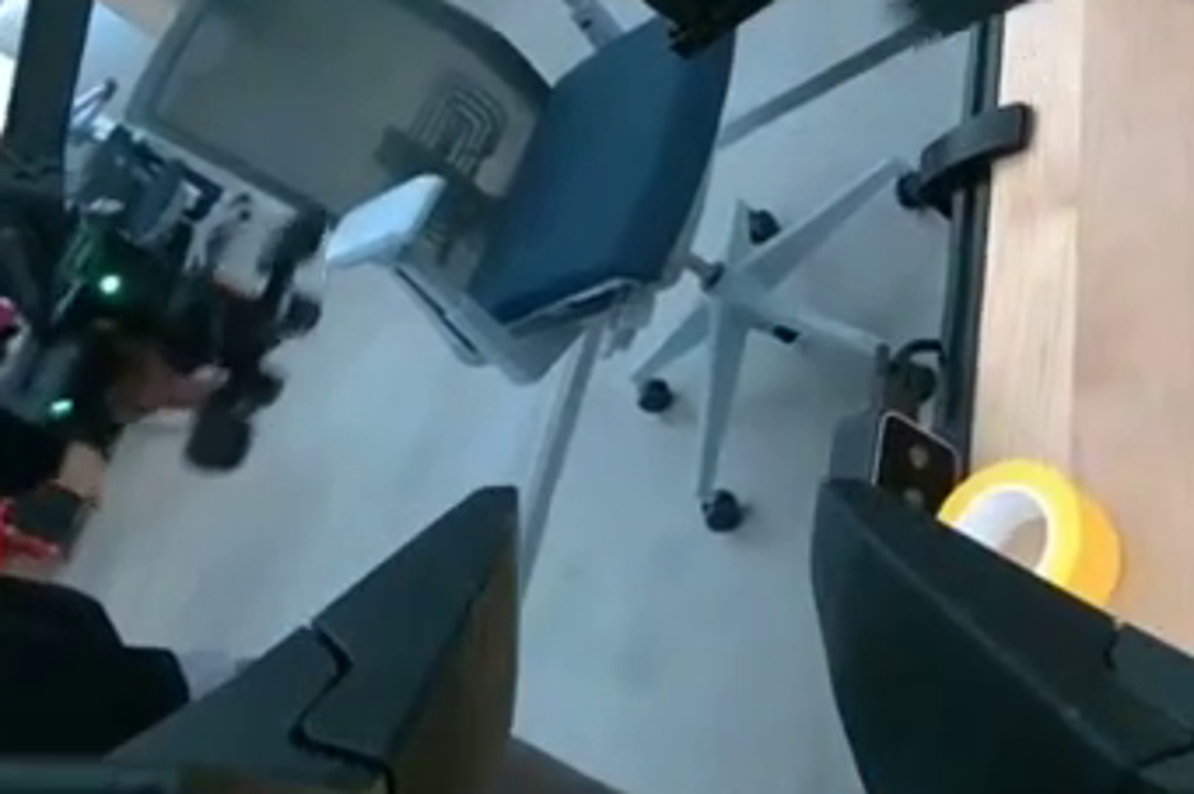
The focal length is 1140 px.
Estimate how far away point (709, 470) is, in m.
1.862
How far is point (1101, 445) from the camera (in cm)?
41.0
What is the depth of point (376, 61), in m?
1.821
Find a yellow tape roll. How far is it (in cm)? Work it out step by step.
Location: (1013, 498)
Opposite edges: (970, 479), (1119, 563)
Size in pixels = √((1119 - 970)² + (563 - 479)²) = 171 px
True size ≈ 5.6 cm
Depth = focal length · true size / size in pixels = 1140 · 5.6 / 171 = 37.3 cm
